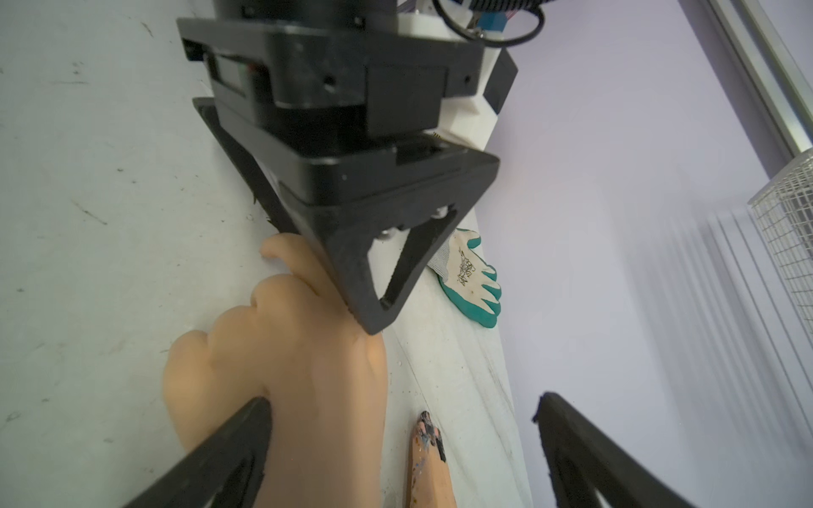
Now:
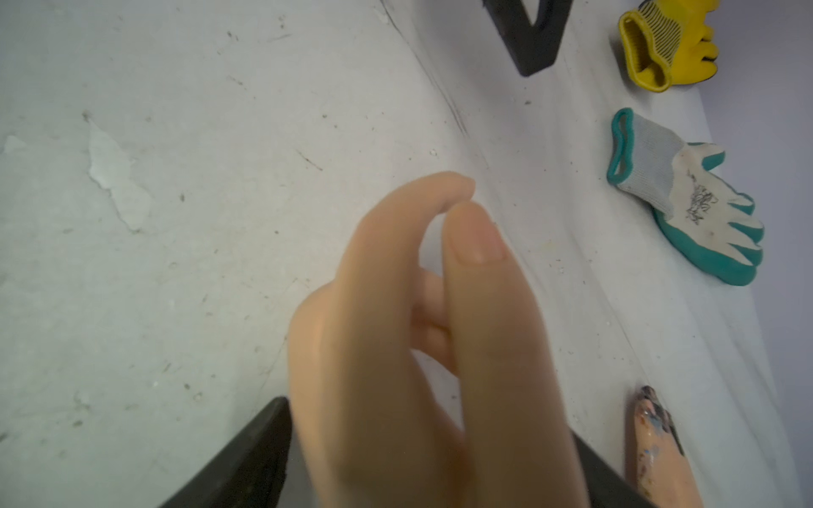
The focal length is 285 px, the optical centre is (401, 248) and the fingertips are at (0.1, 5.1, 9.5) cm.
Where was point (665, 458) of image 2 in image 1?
[429, 467]
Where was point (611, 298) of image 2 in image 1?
[404, 342]
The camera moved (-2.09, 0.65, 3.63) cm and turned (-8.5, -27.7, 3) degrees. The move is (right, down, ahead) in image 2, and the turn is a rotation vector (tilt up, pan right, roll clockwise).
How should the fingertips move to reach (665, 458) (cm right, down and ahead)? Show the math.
Match in image 1: (429, 467)
Lens distortion: small
With the camera's turn undone = (429, 467) rotated by (8.5, 27.7, -3) degrees = (589, 433)
Shift in x = 589 - 665 = -76 px
Pixels from centre = 589 - 401 = 188 px
Depth = (focal length * move right - pixels from centre * move ahead) / shift = (285 * (-2.09) - 188 * 3.63) / (-76) = (-595.65 - 682.44) / (-76) = -1278.09 / (-76) = 16.8 cm
Right of the camera: about 15.6 cm
Down from the camera: about 11.6 cm
From the fingertips = (right, down, depth) - fingertips = (15.6, 11.6, 16.8) - (0.1, 5.1, 9.5) = (15.5, 6.5, 7.3) cm
Is that point where the fingertips would close? no
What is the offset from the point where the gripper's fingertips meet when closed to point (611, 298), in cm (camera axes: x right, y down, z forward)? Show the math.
Match in image 1: (404, 342)
Lens distortion: small
With the camera's turn undone = (404, 342) rotated by (8.5, 27.7, -3) degrees = (556, 301)
Shift in x = 556 - 611 = -55 px
Pixels from centre = 556 - 401 = 155 px
Depth = (focal length * move right - pixels from centre * move ahead) / shift = (285 * (-2.09) - 155 * 3.63) / (-55) = (-595.65 - 562.65) / (-55) = -1158.3 / (-55) = 21.1 cm
Right of the camera: about 15.6 cm
Down from the camera: about 3.5 cm
From the fingertips = (right, down, depth) - fingertips = (15.6, 3.5, 21.1) - (0.1, 5.1, 9.5) = (15.5, -1.6, 11.6) cm
Is that point where the fingertips would close? no
